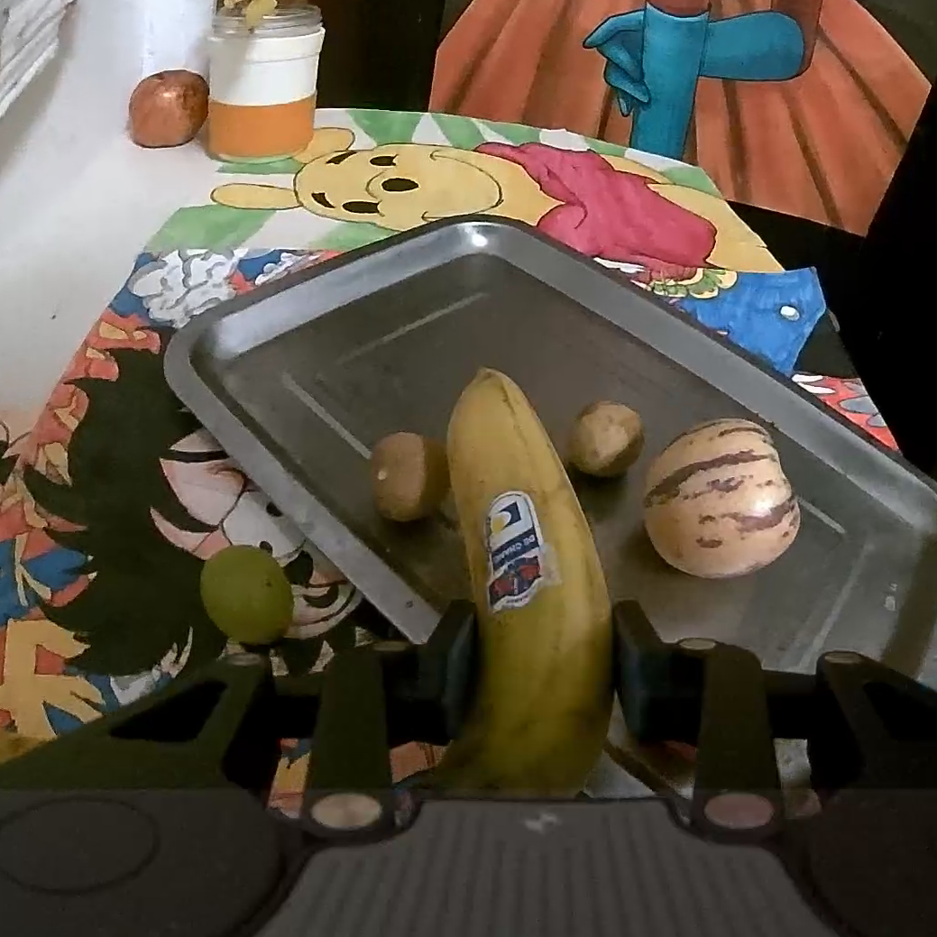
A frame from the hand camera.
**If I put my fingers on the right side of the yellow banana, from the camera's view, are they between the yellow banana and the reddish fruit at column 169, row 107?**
no

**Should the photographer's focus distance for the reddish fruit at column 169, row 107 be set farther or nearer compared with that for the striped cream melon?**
farther

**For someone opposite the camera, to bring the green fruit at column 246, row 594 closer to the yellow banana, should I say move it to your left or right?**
left

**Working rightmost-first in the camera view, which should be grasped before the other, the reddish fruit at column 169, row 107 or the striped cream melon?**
the striped cream melon

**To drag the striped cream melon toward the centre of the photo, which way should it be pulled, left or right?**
left

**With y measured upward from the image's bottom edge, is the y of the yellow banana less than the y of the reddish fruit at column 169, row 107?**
yes

